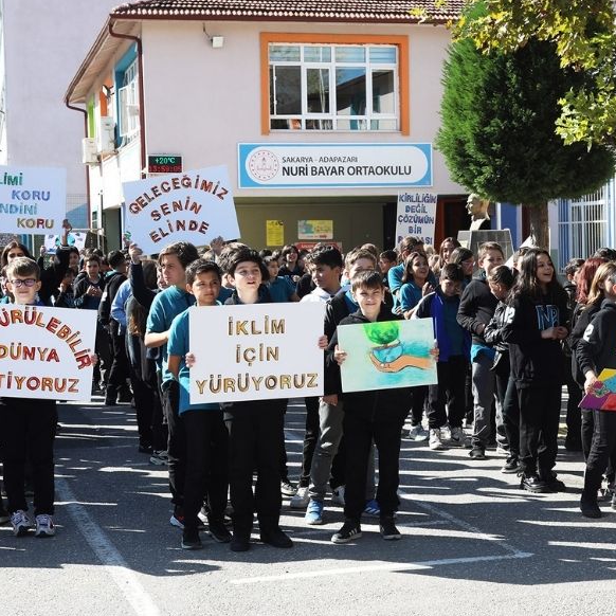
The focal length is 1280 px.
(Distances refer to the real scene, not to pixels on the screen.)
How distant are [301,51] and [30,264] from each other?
20.4 metres

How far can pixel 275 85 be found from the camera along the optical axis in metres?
28.3

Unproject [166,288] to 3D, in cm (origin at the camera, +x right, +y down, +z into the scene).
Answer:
(-102, -14, 926)

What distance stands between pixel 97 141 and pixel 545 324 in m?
27.3

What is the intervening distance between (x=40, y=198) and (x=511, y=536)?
1090 centimetres

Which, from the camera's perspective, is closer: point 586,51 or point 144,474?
point 144,474

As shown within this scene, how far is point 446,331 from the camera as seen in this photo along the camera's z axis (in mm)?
11807

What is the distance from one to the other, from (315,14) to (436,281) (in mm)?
16694

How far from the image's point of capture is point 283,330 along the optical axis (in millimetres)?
8108

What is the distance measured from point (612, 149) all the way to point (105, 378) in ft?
31.5

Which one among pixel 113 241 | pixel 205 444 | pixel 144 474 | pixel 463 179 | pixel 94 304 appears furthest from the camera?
pixel 113 241

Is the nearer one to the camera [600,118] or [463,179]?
[600,118]

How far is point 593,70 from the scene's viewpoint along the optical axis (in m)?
20.7

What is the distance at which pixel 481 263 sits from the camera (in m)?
11.4

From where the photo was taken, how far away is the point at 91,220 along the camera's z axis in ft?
129

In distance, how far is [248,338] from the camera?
8010 millimetres

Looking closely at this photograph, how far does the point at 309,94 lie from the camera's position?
2846 centimetres

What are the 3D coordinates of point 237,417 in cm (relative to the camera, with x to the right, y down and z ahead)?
(-43, 67, 794)

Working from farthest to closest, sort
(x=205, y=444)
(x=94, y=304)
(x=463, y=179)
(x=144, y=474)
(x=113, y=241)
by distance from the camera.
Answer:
(x=113, y=241), (x=463, y=179), (x=94, y=304), (x=144, y=474), (x=205, y=444)

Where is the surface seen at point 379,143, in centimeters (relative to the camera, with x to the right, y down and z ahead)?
(161, -371, 2865)

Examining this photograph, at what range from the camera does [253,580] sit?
23.7 feet

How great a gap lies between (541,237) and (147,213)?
48.7ft

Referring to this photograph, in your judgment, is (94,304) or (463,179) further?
(463,179)
